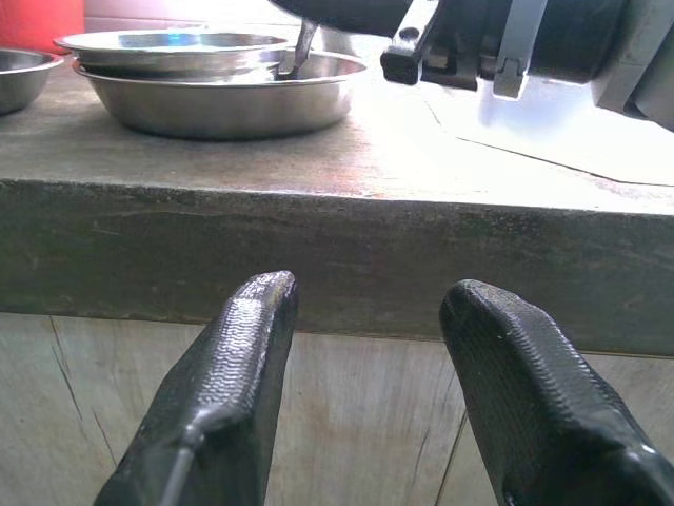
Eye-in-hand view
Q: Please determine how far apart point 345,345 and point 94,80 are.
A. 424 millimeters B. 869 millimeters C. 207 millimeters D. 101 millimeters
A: C. 207 millimeters
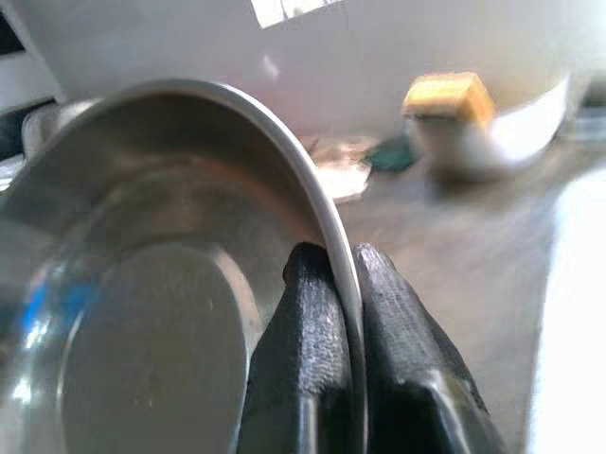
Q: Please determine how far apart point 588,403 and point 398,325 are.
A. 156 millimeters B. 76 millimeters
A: A. 156 millimeters
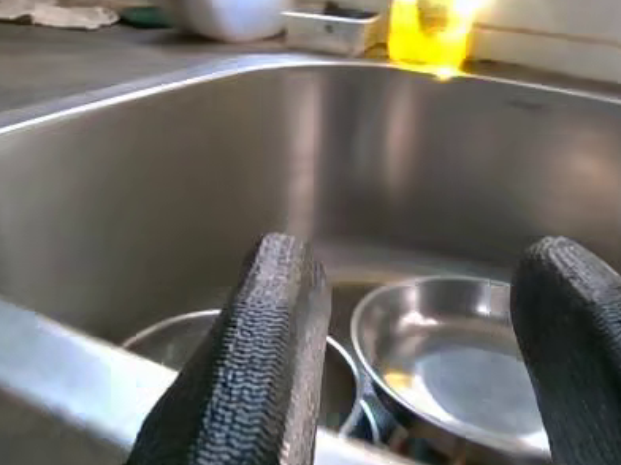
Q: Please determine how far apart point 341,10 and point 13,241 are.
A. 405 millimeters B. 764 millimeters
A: A. 405 millimeters
